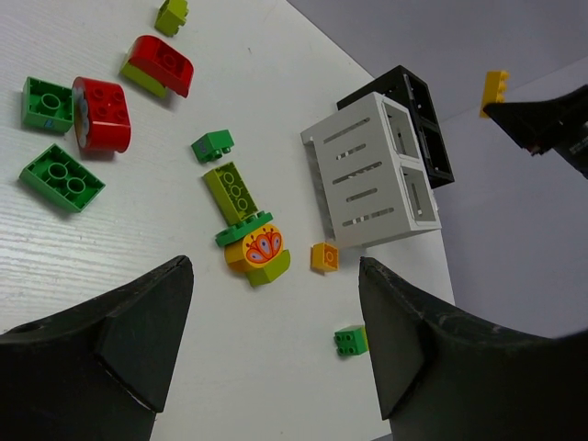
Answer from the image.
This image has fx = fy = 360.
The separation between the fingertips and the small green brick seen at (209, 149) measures 26cm.
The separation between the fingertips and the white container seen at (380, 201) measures 34cm.
